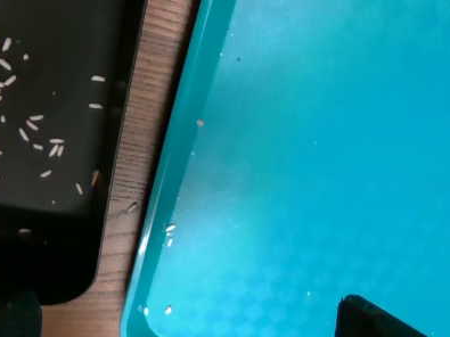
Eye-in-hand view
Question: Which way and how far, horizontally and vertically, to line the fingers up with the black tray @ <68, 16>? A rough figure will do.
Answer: Pointing the fingers straight at the black tray @ <68, 16> calls for a shift of 5 cm left and 7 cm up.

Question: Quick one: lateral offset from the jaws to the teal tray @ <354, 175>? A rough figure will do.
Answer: Relative to the jaws, the side-to-side position of the teal tray @ <354, 175> is 10 cm right.

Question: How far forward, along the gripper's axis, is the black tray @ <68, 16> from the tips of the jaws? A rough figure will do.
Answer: The gripper's remaining advance to be level with the black tray @ <68, 16> is 11 cm.

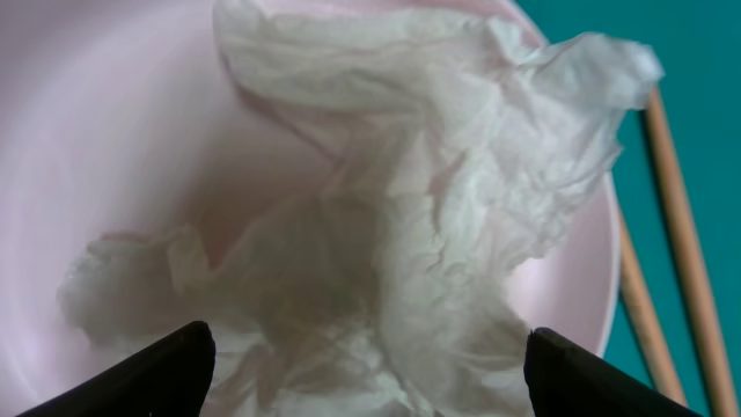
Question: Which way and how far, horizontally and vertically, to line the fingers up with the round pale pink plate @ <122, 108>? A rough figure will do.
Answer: Pointing the fingers straight at the round pale pink plate calls for a shift of 6 cm left and 5 cm up.

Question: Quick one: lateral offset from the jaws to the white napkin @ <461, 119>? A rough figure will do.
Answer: Relative to the jaws, the side-to-side position of the white napkin is 3 cm right.

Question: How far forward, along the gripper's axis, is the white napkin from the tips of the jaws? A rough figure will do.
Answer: The gripper's remaining advance to be level with the white napkin is 4 cm.

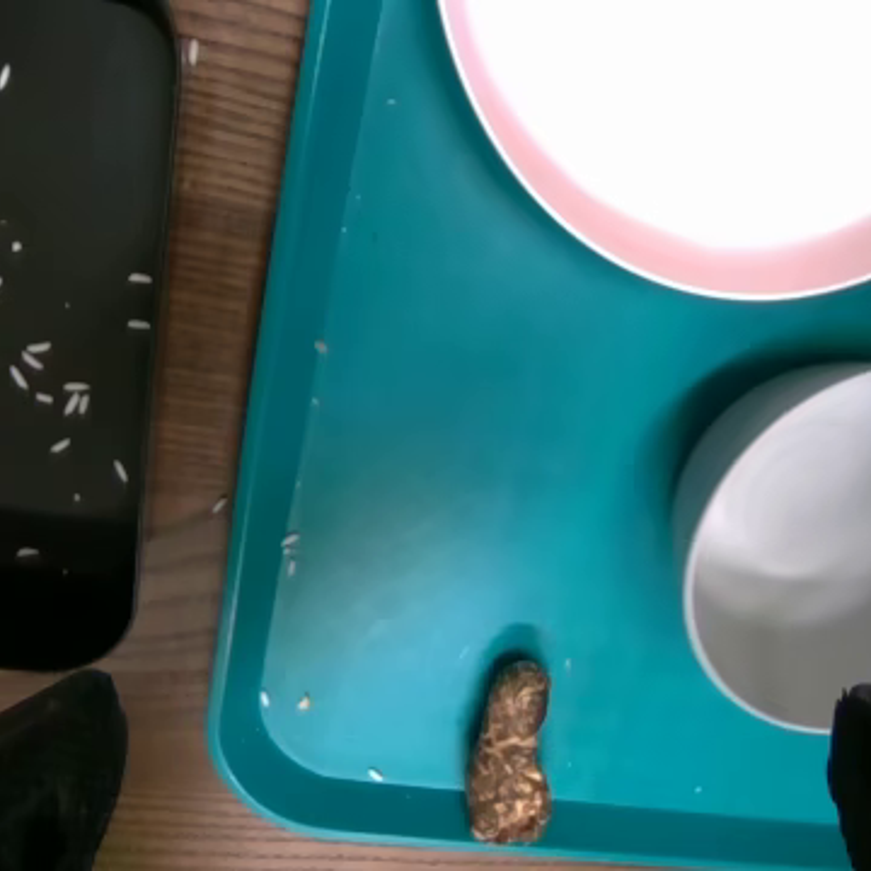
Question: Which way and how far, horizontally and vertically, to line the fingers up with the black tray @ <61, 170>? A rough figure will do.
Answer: Pointing the fingers straight at the black tray @ <61, 170> calls for a shift of 11 cm left and 4 cm up.

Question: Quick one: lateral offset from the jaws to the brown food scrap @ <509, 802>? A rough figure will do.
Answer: Relative to the jaws, the side-to-side position of the brown food scrap @ <509, 802> is 1 cm right.

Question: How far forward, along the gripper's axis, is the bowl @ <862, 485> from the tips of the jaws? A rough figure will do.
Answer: The gripper's remaining advance to be level with the bowl @ <862, 485> is 16 cm.

